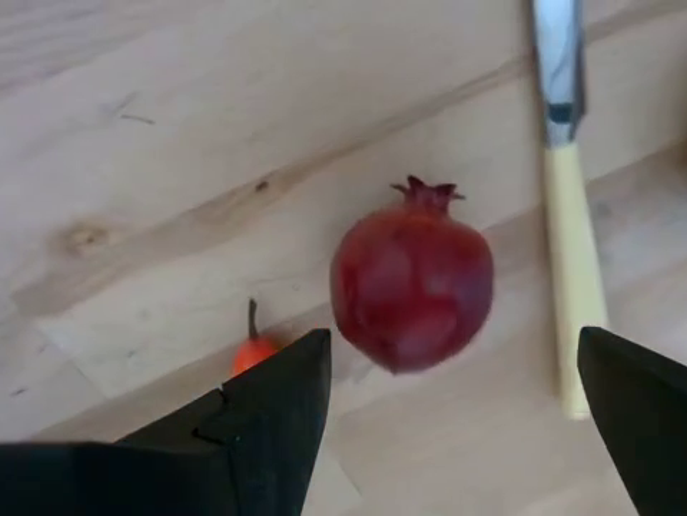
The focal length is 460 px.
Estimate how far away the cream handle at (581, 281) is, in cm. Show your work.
True size: about 1.6 cm
Opposite edges: (553, 283), (600, 280)
Size in pixels = sqrt((600 - 553)^2 + (283 - 280)^2) = 47 px
Distance = focal length * true size / size in pixels = 460 * 1.6 / 47 = 15.7 cm
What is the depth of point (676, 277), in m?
0.179
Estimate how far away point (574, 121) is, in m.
0.144
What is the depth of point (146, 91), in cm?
12.6
